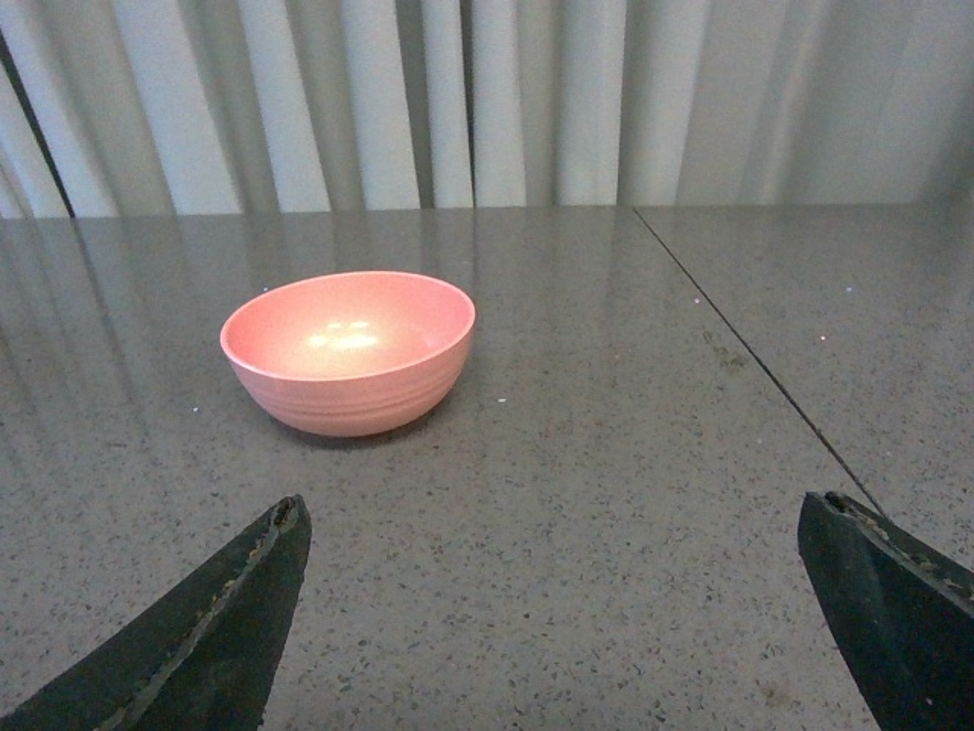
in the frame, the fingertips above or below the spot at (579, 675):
Above
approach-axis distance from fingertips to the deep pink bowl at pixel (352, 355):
27 cm
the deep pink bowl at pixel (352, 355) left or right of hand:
Left
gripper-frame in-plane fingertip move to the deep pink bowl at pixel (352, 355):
10 cm to the left, 12 cm down
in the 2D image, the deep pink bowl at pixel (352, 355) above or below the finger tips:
Above
